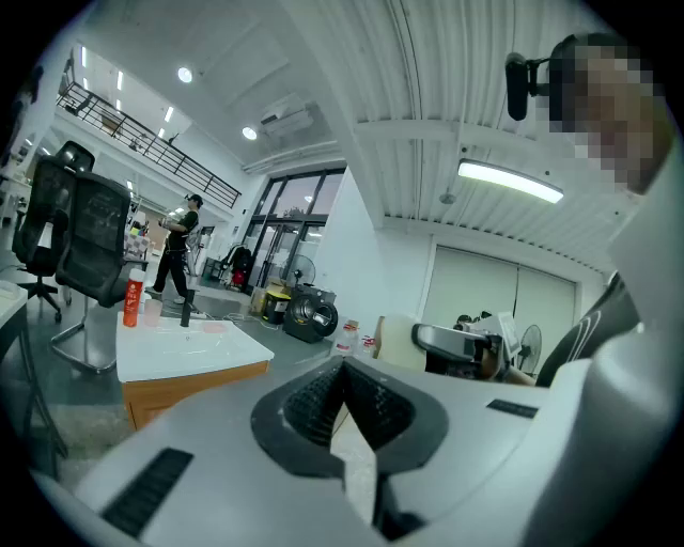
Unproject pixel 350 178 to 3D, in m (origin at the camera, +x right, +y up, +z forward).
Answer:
(0.236, 2.393, 3.638)

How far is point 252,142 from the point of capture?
4283 mm

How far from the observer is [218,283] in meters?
4.258

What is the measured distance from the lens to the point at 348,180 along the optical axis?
3.644m

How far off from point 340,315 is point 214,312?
219.2cm

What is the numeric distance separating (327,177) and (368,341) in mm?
4476

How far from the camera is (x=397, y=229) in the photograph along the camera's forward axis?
2987mm

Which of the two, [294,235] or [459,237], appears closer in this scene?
[459,237]

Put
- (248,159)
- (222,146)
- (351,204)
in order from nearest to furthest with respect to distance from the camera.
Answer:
(351,204) < (222,146) < (248,159)

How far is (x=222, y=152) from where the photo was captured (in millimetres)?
4219

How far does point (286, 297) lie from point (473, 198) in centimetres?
343.4

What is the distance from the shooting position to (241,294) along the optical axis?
13.229 feet

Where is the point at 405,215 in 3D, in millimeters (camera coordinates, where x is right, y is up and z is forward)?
(1228, 1135, 2814)

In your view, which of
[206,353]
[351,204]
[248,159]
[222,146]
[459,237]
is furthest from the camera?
[248,159]

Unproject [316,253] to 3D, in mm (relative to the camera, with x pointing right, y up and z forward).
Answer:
(-525, 478, 3533)

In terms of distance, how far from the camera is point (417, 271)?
2.716m

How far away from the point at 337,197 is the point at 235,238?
3693 mm

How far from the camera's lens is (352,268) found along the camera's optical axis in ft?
10.400

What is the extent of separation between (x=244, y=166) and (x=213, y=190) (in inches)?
64.65

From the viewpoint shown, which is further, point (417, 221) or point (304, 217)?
point (304, 217)

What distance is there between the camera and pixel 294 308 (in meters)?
2.596

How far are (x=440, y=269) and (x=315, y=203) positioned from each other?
139.68 inches
